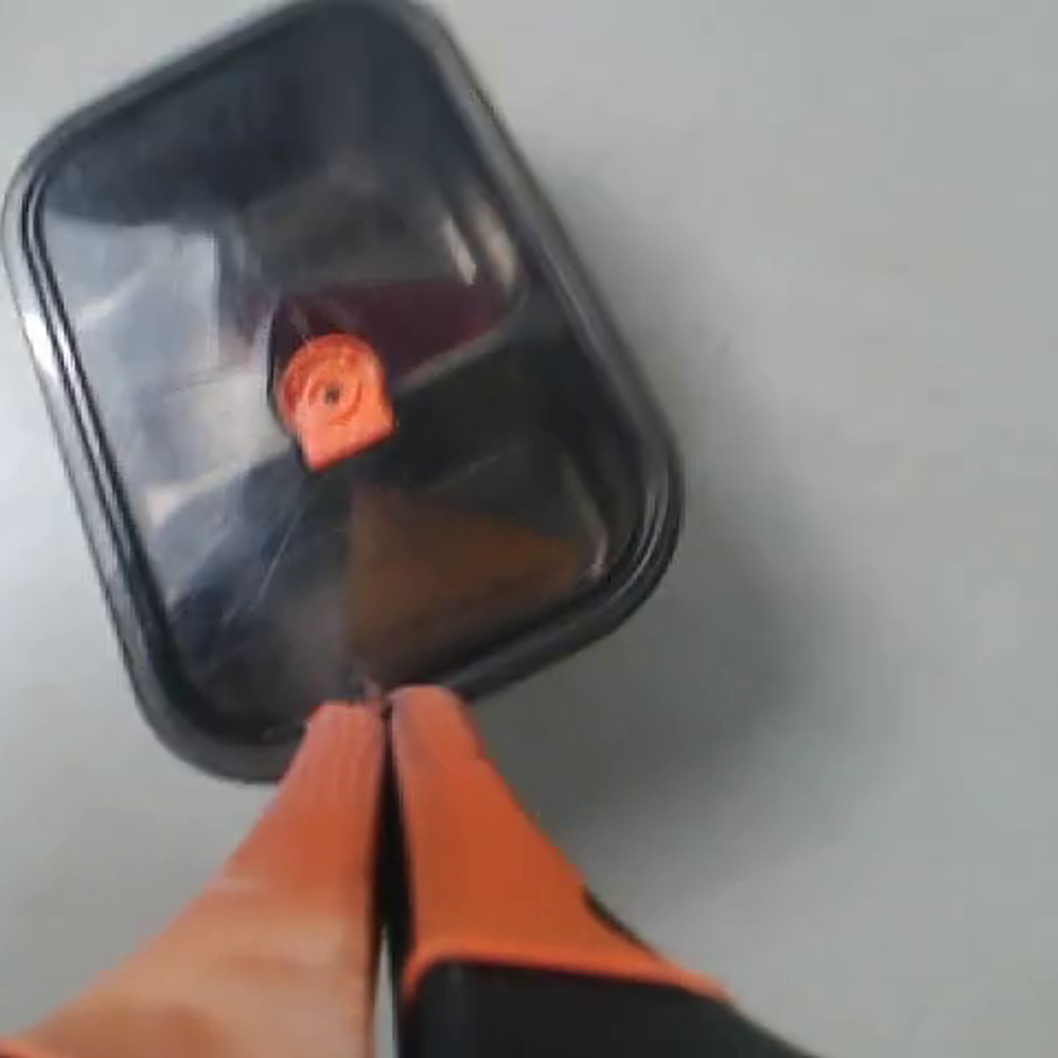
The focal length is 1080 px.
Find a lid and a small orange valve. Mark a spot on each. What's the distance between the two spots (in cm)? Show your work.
Lid: at (362, 439), depth ≈ 29.3 cm
Small orange valve: at (333, 402), depth ≈ 29.8 cm
Offset across the image ≈ 1.3 cm
Depth offset = 29.8 - 29.3 = 0.5 cm
Total distance = √(offset across the image² + depth offset²) = √(1.3² + 0.5²) = 1.4 cm
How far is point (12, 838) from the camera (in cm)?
35.5
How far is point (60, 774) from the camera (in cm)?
35.9
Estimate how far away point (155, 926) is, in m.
0.335
